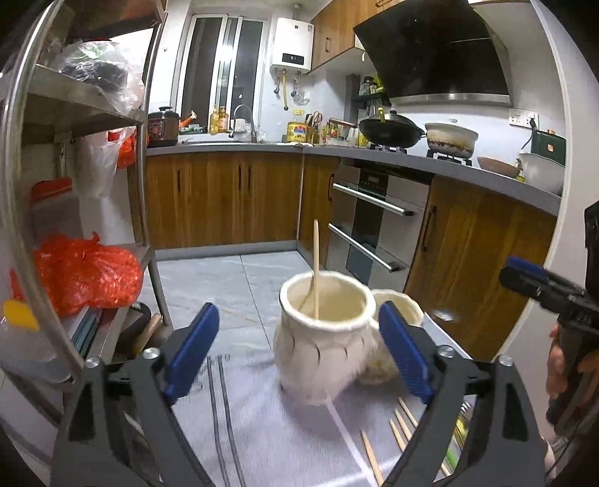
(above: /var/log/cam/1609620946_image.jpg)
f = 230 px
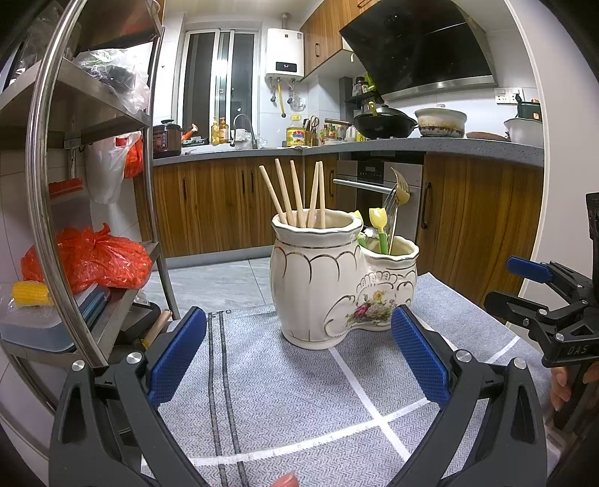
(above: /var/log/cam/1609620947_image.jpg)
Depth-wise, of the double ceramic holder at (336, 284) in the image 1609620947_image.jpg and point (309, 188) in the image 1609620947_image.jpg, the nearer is the double ceramic holder at (336, 284) in the image 1609620947_image.jpg.
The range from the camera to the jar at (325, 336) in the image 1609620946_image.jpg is 168 mm.
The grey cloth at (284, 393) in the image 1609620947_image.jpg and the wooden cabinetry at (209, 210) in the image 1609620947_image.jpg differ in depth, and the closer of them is the grey cloth.
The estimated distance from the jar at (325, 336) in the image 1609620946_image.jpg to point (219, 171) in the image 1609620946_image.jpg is 1411 mm.
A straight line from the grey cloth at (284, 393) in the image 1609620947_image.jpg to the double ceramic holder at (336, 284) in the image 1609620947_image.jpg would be 109 mm long.
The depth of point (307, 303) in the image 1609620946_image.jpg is 225 mm.
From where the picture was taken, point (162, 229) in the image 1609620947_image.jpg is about 1394 mm away.
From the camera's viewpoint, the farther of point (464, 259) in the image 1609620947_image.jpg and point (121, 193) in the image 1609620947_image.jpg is point (121, 193) in the image 1609620947_image.jpg.
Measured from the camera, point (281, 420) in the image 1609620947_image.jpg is 146 mm away.
